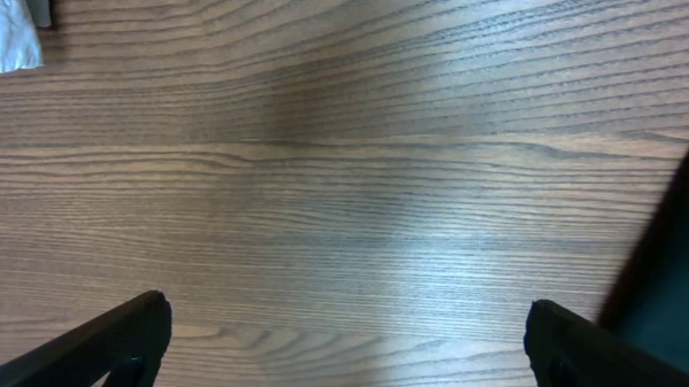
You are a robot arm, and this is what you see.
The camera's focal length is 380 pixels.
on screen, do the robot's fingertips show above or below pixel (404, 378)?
above
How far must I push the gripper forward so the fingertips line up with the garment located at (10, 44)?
14.3 centimeters
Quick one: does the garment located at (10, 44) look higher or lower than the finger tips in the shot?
higher
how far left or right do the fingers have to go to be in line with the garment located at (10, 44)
18.5 centimeters to the left
